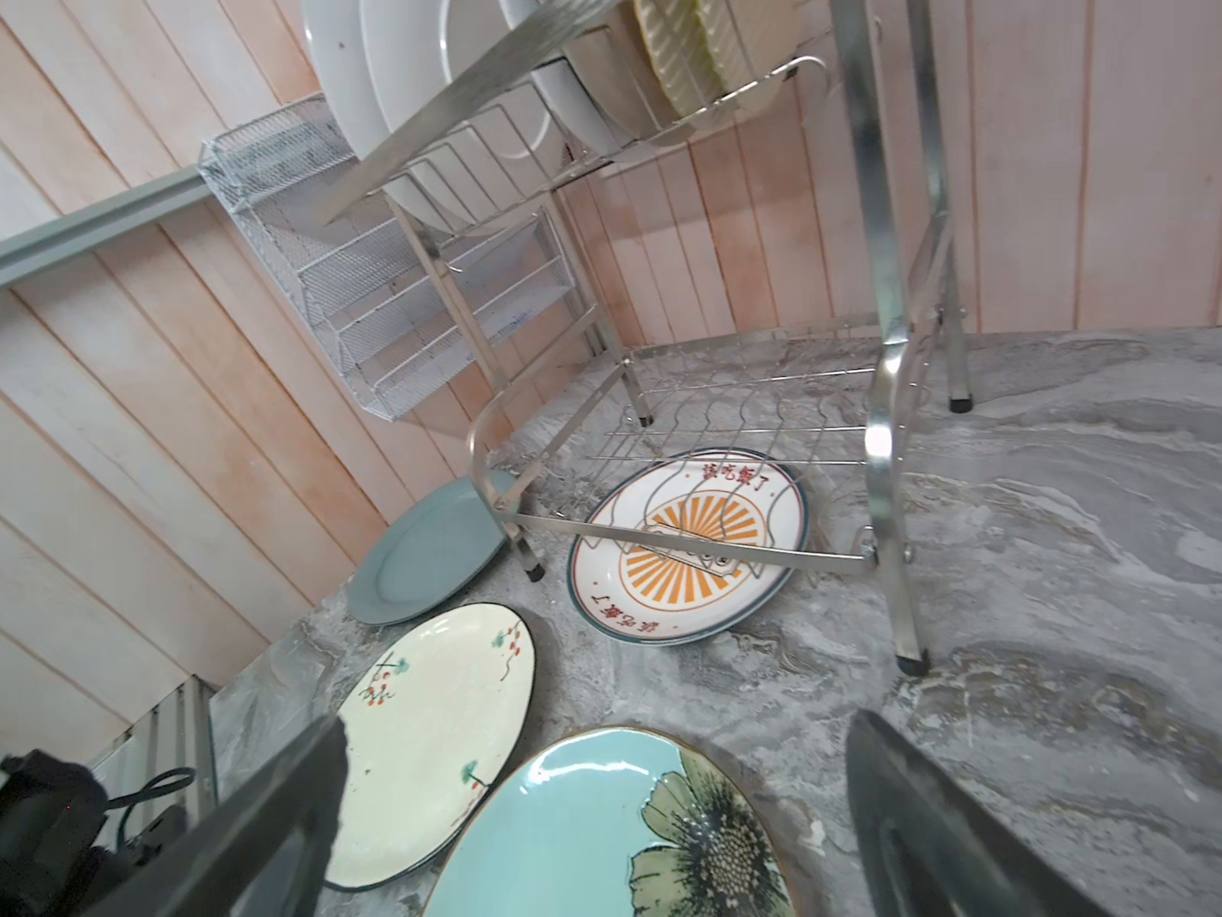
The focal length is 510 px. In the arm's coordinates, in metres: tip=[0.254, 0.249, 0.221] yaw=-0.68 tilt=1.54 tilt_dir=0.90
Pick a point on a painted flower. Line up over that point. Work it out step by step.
Painted flower: at (713, 873)
Where the gripper would land: below the image
Error right in the image ≈ -0.032 m
Error up in the image ≈ 0.067 m
Image right, in the arm's axes = (cos(yaw), sin(yaw)) = (cos(-0.68), sin(-0.68)) = (0.778, -0.629)
Image up, in the arm's axes = (-sin(yaw), cos(yaw)) = (0.629, 0.778)
Move = error right * image right + error up * image up = -0.032 * (0.778, -0.629) + 0.067 * (0.629, 0.778) = (0.017, 0.072) m
Target = tip + move = (0.254, 0.249) + (0.017, 0.072) = (0.271, 0.321) m
Length of the move = sqrt(0.017^2 + 0.072^2) = 0.074 m
Lined up already (within 0.02 m)? 0.074 >= 0.02, so no
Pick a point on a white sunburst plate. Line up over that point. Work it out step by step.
White sunburst plate: at (718, 494)
Where the gripper would land: below the image
Error right in the image ≈ 0.026 m
Error up in the image ≈ 0.343 m
Image right, in the arm's axes = (cos(yaw), sin(yaw)) = (cos(-0.68), sin(-0.68)) = (0.778, -0.629)
Image up, in the arm's axes = (-sin(yaw), cos(yaw)) = (0.629, 0.778)
Move = error right * image right + error up * image up = 0.026 * (0.778, -0.629) + 0.343 * (0.629, 0.778) = (0.236, 0.251) m
Target = tip + move = (0.254, 0.249) + (0.236, 0.251) = (0.490, 0.500) m
Length of the move = sqrt(0.236^2 + 0.251^2) = 0.345 m
Lined up already (within 0.02 m)? 0.345 >= 0.02, so no
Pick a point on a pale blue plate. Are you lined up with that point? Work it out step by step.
Pale blue plate: at (560, 848)
Where the gripper would land: below the image
Error right in the image ≈ -0.115 m
Error up in the image ≈ 0.093 m
Image right, in the arm's axes = (cos(yaw), sin(yaw)) = (cos(-0.68), sin(-0.68)) = (0.778, -0.629)
Image up, in the arm's axes = (-sin(yaw), cos(yaw)) = (0.629, 0.778)
Move = error right * image right + error up * image up = -0.115 * (0.778, -0.629) + 0.093 * (0.629, 0.778) = (-0.031, 0.145) m
Target = tip + move = (0.254, 0.249) + (-0.031, 0.145) = (0.223, 0.394) m
Length of the move = sqrt((-0.031)^2 + 0.145^2) = 0.148 m
Lined up (within 0.02 m)? 0.148 >= 0.02, so no
